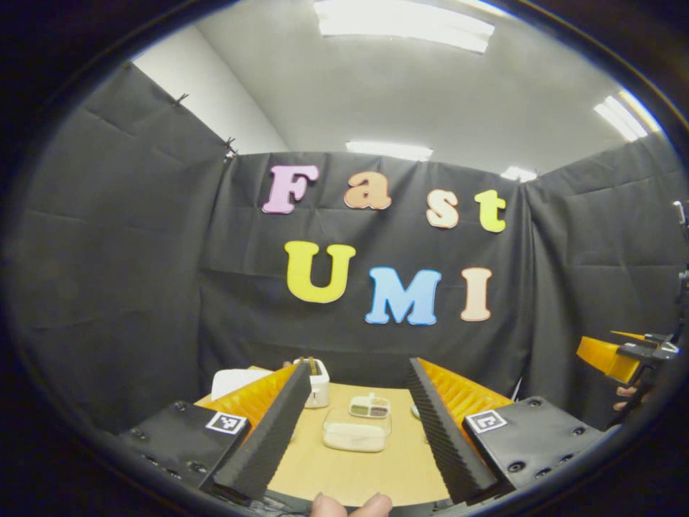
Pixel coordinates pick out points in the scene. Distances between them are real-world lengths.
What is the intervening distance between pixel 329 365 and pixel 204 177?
4.136 feet

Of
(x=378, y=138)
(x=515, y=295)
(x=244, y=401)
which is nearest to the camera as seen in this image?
(x=244, y=401)

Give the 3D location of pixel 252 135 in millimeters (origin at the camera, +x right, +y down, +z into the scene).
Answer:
(-1138, -1689, 2241)

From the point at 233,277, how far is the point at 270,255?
0.735ft

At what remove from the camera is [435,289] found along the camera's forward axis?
0.81m

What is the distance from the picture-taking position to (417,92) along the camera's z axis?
5.620ft

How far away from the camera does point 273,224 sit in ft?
3.18

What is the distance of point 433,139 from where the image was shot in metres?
2.41

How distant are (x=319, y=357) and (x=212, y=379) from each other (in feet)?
2.13

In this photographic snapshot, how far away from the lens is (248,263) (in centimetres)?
96.5

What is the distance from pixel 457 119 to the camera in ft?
6.30

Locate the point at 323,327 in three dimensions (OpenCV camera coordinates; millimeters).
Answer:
(-86, 308, 869)

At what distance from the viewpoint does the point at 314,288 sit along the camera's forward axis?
0.90 meters

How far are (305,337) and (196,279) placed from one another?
25.80 inches

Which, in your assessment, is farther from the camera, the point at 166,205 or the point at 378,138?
the point at 378,138

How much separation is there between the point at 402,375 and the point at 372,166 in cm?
98.7

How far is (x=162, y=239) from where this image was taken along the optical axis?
80.6 centimetres

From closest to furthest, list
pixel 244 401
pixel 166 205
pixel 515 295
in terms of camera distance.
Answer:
pixel 244 401 → pixel 515 295 → pixel 166 205

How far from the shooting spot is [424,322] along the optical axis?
0.80 metres

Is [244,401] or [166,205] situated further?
[166,205]

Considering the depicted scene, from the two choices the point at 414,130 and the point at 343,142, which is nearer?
the point at 414,130

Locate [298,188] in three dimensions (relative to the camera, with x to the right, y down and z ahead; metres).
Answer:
(-0.210, -0.356, 0.971)

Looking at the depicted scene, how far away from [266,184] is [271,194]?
7.4 cm
